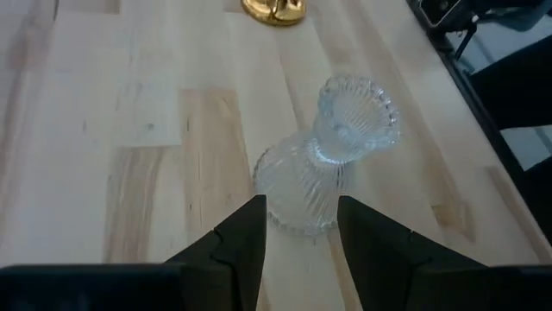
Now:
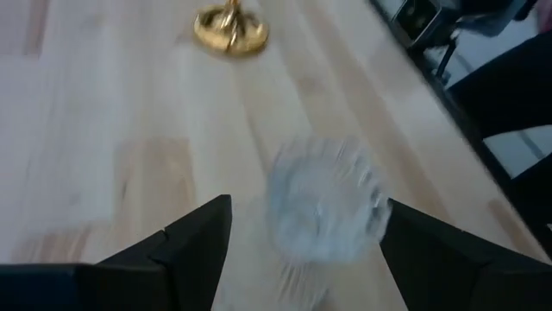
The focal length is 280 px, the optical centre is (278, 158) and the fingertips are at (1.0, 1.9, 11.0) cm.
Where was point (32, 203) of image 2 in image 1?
[120, 128]
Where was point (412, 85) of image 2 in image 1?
[431, 64]
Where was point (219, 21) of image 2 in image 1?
out of view
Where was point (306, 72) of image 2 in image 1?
[337, 43]
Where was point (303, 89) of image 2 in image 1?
[333, 58]
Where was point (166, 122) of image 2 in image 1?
[218, 74]
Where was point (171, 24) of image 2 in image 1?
out of view
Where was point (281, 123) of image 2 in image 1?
[313, 84]
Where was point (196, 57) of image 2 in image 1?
[243, 22]
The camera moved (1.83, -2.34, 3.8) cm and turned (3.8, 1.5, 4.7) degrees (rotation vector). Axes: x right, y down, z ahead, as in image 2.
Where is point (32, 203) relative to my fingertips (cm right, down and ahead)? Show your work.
Match in image 1: (120, 128)
Lens distortion: small
Without the rotation = (120, 128) rotated by (-3.8, -1.5, -4.7) degrees = (110, 160)
Parallax in x = 110 - 32 = 78 px
Pixels from centre = 110 - 278 = -168 px
Depth = (focal length * move right - pixels from centre * move ahead) / parallax = (280 * 1.83 - (-168) * 3.8) / 78 = (512.4 - (-638.4)) / 78 = 1150.8 / 78 = 14.8 cm
Right of the camera: about -13.2 cm
Down from the camera: about 2.4 cm
Offset = (right, down, depth) - fingertips = (-13.2, 2.4, 14.8) - (1.0, 1.9, 11.0) = (-14.2, 0.5, 3.8) cm
Is that point where the fingertips would close? no
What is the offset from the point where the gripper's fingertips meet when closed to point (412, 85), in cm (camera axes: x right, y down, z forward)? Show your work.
Match in image 1: (431, 64)
Lens distortion: small
Without the rotation = (431, 64) rotated by (-3.8, -1.5, -4.7) degrees = (411, 74)
Parallax in y = 74 - 85 = -11 px
Pixels from centre = 74 - 158 = -84 px
Depth = (focal length * move down - pixels from centre * move ahead) / parallax = (280 * (-2.34) - (-84) * 3.8) / (-11) = (-655.2 - (-319.2)) / (-11) = -336 / (-11) = 30.5 cm
Right of the camera = (x - centre x) * depth / focal length = (412 - 278) * 30.5 / 280 = 14.6 cm
Down from the camera = (y - centre y) * depth / focal length = (85 - 158) * 30.5 / 280 = -8.0 cm
Offset = (right, down, depth) - fingertips = (14.6, -8.0, 30.5) - (1.0, 1.9, 11.0) = (13.6, -9.9, 19.5) cm
Is that point where the fingertips would close? no
